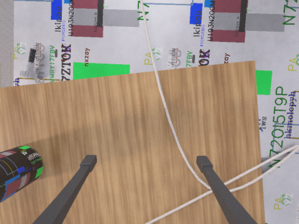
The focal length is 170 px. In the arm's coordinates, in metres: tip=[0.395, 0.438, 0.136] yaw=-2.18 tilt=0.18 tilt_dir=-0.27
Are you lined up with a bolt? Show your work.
Bolt: pixel (30, 66)
Going straight down, the gripper lands at: (150, 139)
Gap right in the image ~ -0.156 m
Gap up in the image ~ 0.095 m
Image right, in the arm's axes = (cos(yaw), sin(yaw)) = (cos(-2.18), sin(-2.18)) = (-0.572, -0.820)
Image up, in the arm's axes = (-sin(yaw), cos(yaw)) = (0.820, -0.572)
Move = gap right * image right + gap up * image up = -0.156 * (-0.572, -0.820) + 0.095 * (0.820, -0.572) = (0.167, 0.074) m
New position = tip + move = (0.395, 0.438) + (0.167, 0.074) = (0.562, 0.512) m
Length of the move = sqrt(0.167**2 + 0.074**2) = 0.183 m
Lined up (within 0.02 m)? 0.183 >= 0.02, so no
